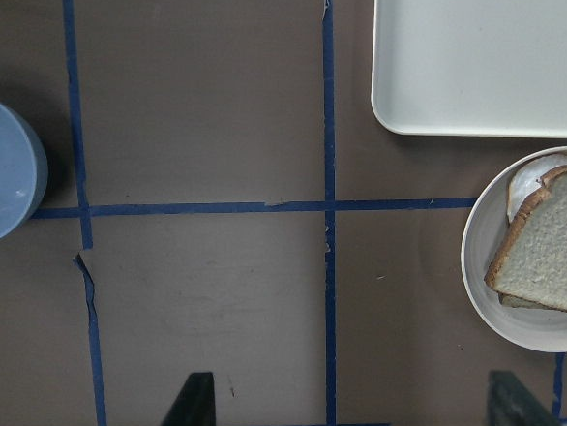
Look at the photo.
Gripper needs to go left or right to reach the bread at (557, 254)? right
Gripper needs to go left or right to reach the plate at (538, 330)? right
Teleop check — nudging the hand 40cm forward, would it still be short of the bread at (557, 254)? nope
In the direction the fingers point, how far is the plate at (538, 330) ahead of the jaws in centimetres? 29.0cm
